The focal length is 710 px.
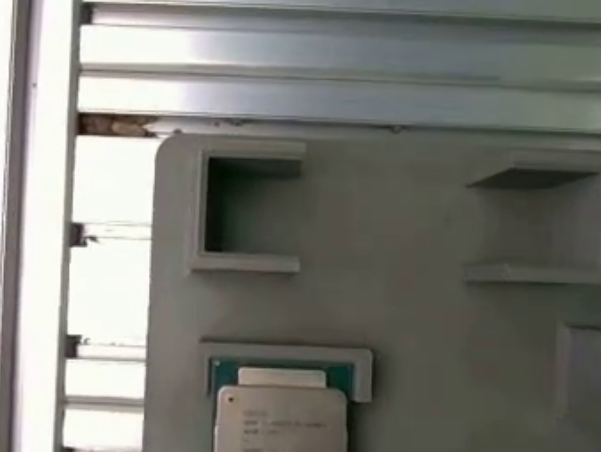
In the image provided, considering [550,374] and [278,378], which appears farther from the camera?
[550,374]

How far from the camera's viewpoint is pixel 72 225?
24.6cm

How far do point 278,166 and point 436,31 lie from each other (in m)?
0.08

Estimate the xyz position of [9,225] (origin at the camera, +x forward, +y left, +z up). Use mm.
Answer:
(242, 104, 1)

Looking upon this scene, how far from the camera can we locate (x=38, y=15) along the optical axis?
0.817 ft

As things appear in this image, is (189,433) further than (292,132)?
No

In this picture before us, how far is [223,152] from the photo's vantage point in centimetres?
20.9

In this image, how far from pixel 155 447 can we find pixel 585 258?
0.498 feet

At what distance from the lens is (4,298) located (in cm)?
24.0

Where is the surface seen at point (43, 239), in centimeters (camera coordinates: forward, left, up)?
(24.4, 9.2, -0.5)

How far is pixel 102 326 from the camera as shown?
9.58 inches

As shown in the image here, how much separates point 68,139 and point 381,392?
5.57 inches

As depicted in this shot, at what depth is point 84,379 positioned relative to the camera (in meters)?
0.24

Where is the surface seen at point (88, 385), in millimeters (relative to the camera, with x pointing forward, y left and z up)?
(242, 76, -57)

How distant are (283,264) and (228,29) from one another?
0.323 ft

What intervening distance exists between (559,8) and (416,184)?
83mm

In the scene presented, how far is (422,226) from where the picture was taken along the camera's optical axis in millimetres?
251

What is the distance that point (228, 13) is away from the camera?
0.26 metres

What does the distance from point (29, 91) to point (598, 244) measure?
0.639 ft

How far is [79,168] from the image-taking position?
0.25 meters
